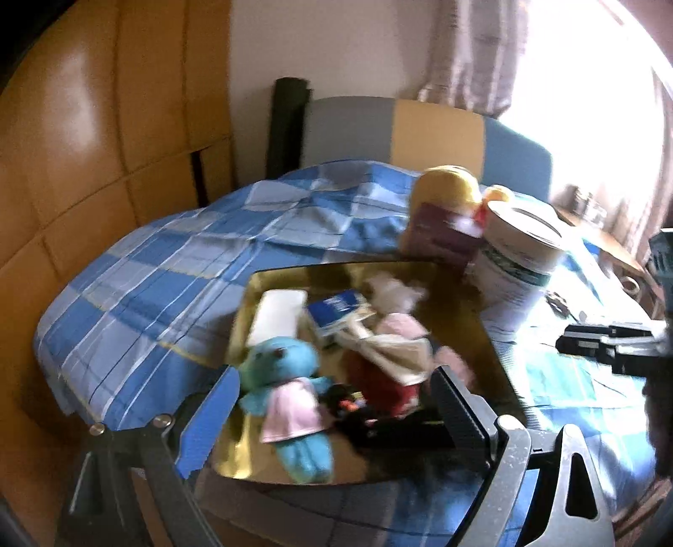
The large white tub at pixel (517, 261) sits 248 mm from the camera.
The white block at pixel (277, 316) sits 323 mm from the camera.
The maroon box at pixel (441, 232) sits 335 mm from the camera.
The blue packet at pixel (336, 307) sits 317 mm from the camera.
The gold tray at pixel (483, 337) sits 256 mm from the camera.
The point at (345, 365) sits 290 mm from the camera.
